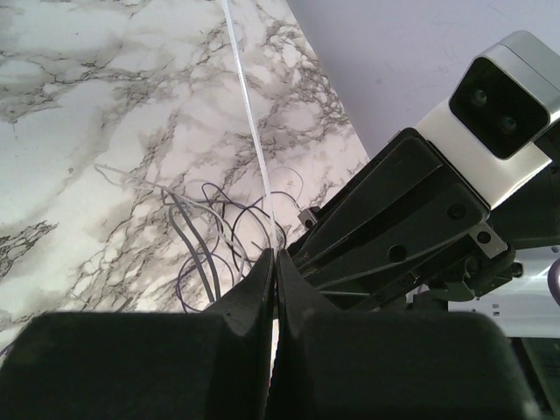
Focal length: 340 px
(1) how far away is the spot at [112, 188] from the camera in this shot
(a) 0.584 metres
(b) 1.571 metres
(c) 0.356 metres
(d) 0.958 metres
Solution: c
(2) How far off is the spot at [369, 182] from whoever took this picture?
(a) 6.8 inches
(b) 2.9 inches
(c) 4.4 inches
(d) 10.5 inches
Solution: a
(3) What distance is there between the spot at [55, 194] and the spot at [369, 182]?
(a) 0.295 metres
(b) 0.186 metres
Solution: a
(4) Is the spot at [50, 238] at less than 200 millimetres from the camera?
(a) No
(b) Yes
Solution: a
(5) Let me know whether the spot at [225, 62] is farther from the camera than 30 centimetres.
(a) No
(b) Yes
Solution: b
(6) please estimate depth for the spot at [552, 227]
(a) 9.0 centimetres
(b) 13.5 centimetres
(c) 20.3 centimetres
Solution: c
